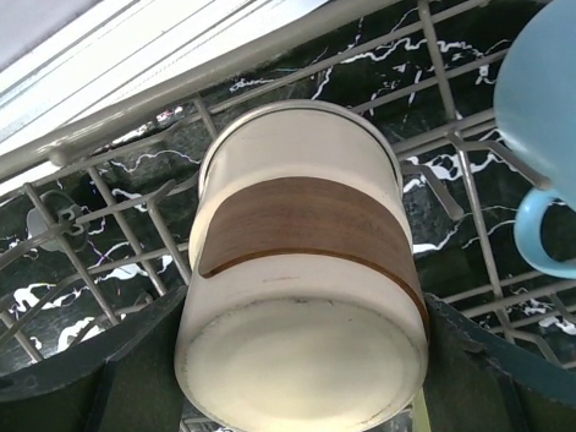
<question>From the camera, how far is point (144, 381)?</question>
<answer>approx. 10.3 centimetres</answer>
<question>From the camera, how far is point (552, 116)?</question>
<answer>approx. 16.8 centimetres</answer>
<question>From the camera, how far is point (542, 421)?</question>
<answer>approx. 6.9 centimetres</answer>
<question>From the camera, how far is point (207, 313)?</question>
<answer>approx. 10.7 centimetres</answer>
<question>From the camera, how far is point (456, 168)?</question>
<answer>approx. 27.0 centimetres</answer>
